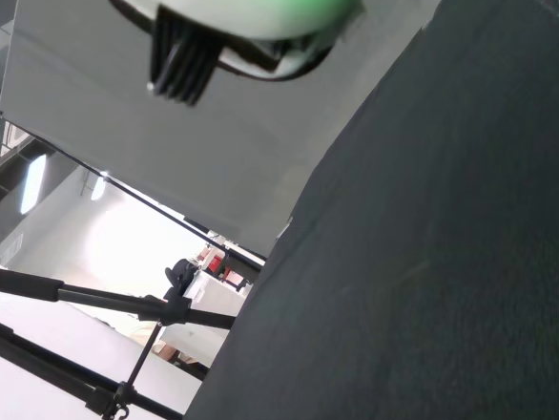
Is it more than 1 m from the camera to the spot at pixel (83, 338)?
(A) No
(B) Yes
(B) Yes
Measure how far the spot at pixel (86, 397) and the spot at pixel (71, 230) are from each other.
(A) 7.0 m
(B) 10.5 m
(A) 7.0 m
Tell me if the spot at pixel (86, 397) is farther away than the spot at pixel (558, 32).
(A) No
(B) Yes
(B) Yes
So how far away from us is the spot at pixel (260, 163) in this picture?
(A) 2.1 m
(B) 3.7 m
(A) 2.1 m
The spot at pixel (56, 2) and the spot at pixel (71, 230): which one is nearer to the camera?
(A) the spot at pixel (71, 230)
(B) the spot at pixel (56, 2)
(B) the spot at pixel (56, 2)
